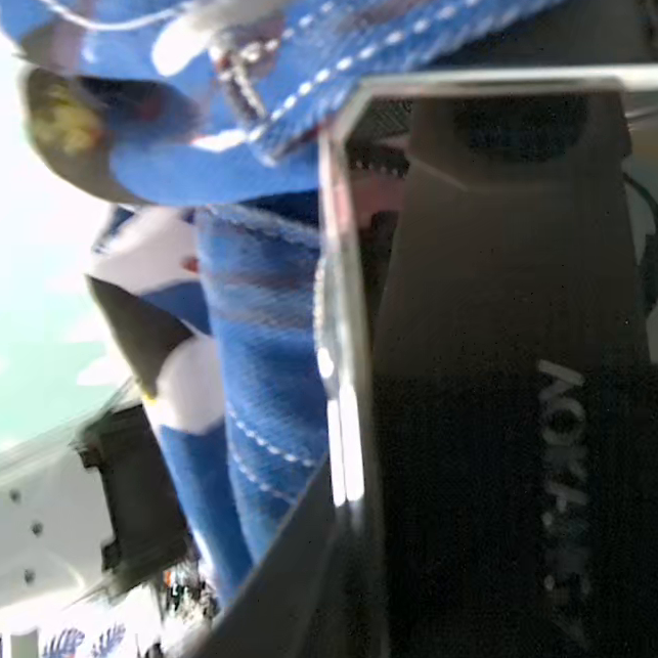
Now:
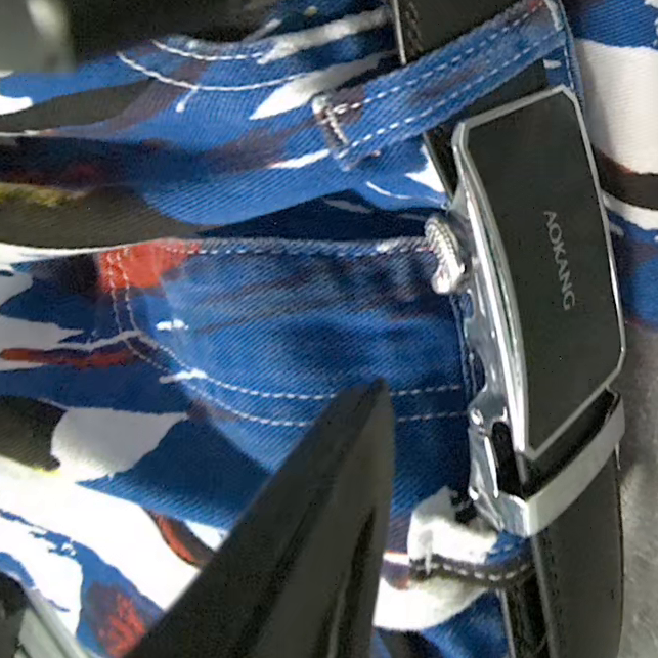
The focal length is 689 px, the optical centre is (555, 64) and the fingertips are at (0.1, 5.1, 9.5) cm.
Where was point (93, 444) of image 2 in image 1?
[188, 394]
